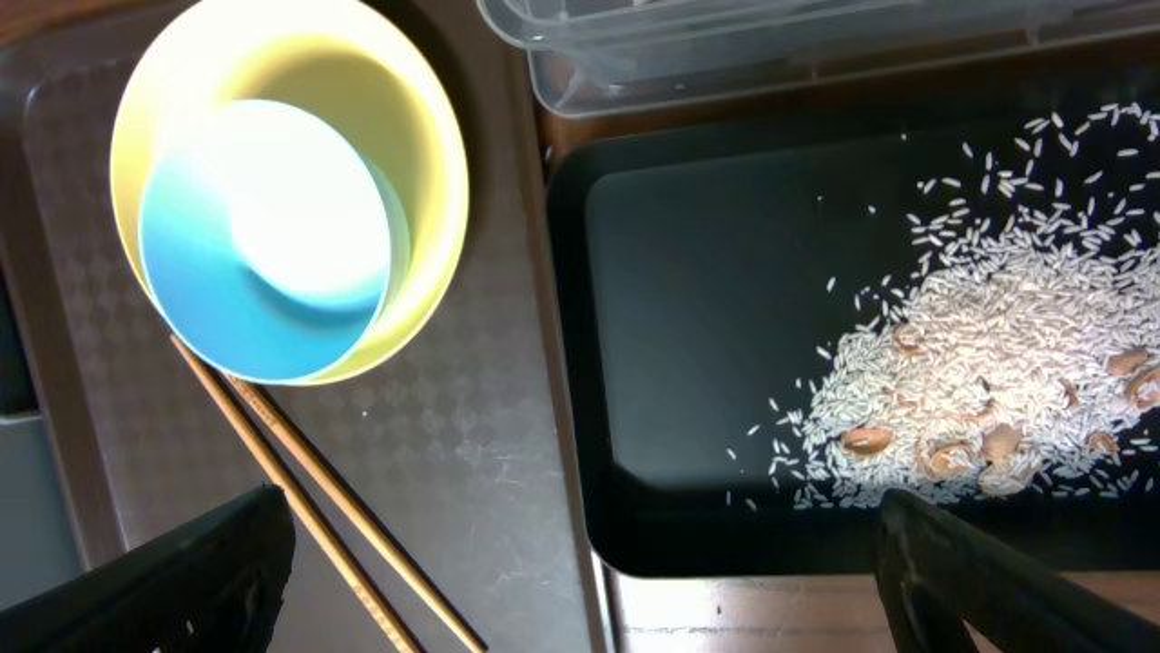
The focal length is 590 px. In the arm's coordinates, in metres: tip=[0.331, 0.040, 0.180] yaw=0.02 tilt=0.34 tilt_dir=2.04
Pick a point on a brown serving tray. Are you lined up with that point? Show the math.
Brown serving tray: at (432, 432)
Spot straight below the gripper: (638, 351)
Gap right in the image ≈ -0.104 m
Gap up in the image ≈ -0.046 m
Image right, in the arm's axes = (cos(yaw), sin(yaw)) = (cos(0.02), sin(0.02)) = (1.000, 0.020)
Image up, in the arm's axes = (-sin(yaw), cos(yaw)) = (-0.020, 1.000)
Move = gap right · image right + gap up · image up = -0.104 · (1.000, 0.020) + (-0.046) · (-0.020, 1.000) = (-0.103, -0.048) m
Goal = tip + move = (0.331, 0.040) + (-0.103, -0.048) = (0.228, -0.008) m
Distance to move = √((-0.103)² + (-0.048)²) = 0.114 m
Lined up (within 0.02 m)? 0.114 ≥ 0.02, so no
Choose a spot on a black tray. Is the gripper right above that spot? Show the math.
Black tray: at (702, 243)
Spot straight below the gripper: (638, 351)
Gap right in the image ≈ 0.028 m
Gap up in the image ≈ 0.050 m
Image right, in the arm's axes = (cos(yaw), sin(yaw)) = (cos(0.02), sin(0.02)) = (1.000, 0.020)
Image up, in the arm's axes = (-sin(yaw), cos(yaw)) = (-0.020, 1.000)
Move = gap right · image right + gap up · image up = 0.028 · (1.000, 0.020) + 0.050 · (-0.020, 1.000) = (0.027, 0.051) m
Goal = tip + move = (0.331, 0.040) + (0.027, 0.051) = (0.358, 0.091) m
Distance to move = √(0.027² + 0.051²) = 0.058 m
Lined up (within 0.02 m)? 0.058 ≥ 0.02, so no
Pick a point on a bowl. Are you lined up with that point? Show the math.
Bowl: at (316, 55)
Spot straight below the gripper: (638, 351)
Gap right in the image ≈ -0.156 m
Gap up in the image ≈ 0.140 m
Image right, in the arm's axes = (cos(yaw), sin(yaw)) = (cos(0.02), sin(0.02)) = (1.000, 0.020)
Image up, in the arm's axes = (-sin(yaw), cos(yaw)) = (-0.020, 1.000)
Move = gap right · image right + gap up · image up = -0.156 · (1.000, 0.020) + 0.140 · (-0.020, 1.000) = (-0.159, 0.137) m
Goal = tip + move = (0.331, 0.040) + (-0.159, 0.137) = (0.172, 0.177) m
Distance to move = √((-0.159)² + 0.137²) = 0.210 m
Lined up (within 0.02 m)? 0.210 ≥ 0.02, so no
